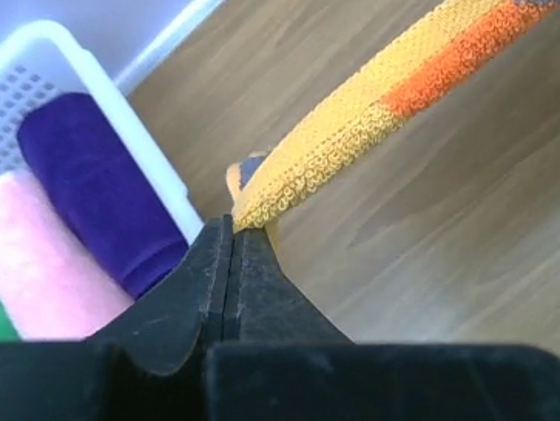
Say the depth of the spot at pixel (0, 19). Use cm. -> 42.1
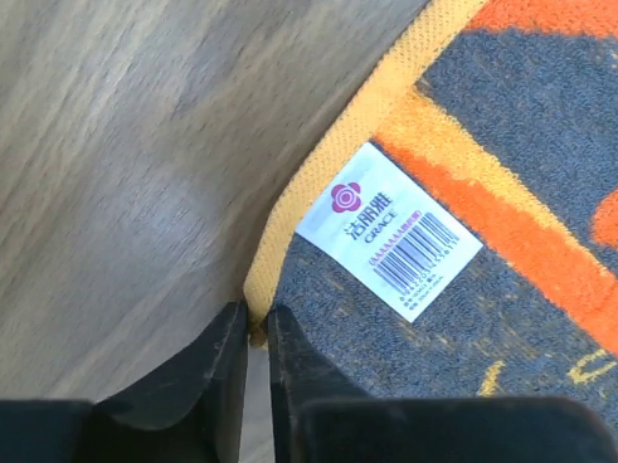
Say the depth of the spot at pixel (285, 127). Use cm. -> 13.3
